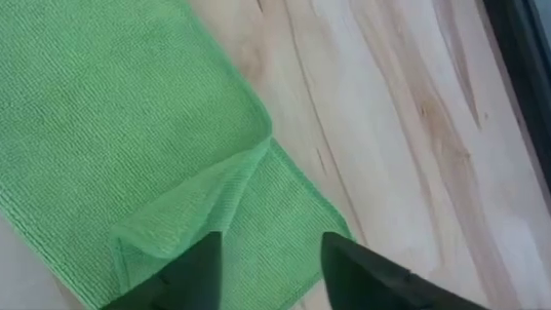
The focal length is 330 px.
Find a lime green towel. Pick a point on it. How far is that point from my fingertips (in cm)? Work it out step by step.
Where the fingertips would meet: at (272, 244), depth ≈ 10.9 cm
Lime green towel: at (87, 103), depth ≈ 18.7 cm
Ahead = object depth − fingertip depth = 18.7 − 10.9 = 7.8 cm
Right of the fingertips ≈ -9.7 cm
Down from the fingertips ≈ -6.6 cm
Straight-line distance = √(ahead² + right² + down²) = √(7.8² + (-9.7)² + (-6.6)²) = 14.1 cm
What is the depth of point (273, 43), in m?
0.22
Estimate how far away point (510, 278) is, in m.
0.26
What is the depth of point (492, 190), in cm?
25.8
